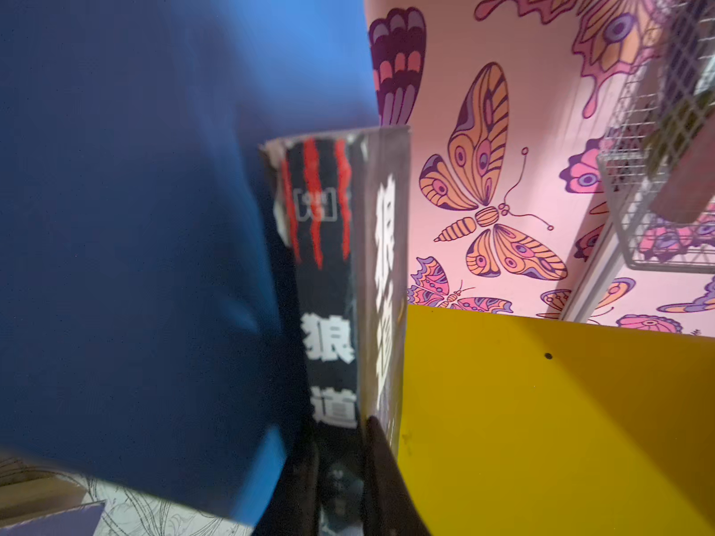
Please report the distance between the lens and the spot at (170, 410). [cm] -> 6.2 centimetres
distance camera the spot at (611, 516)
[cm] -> 19.8 centimetres
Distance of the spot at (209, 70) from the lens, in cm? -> 6.6 centimetres
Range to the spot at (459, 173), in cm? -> 43.7 centimetres
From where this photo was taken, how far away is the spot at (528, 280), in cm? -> 57.0 centimetres
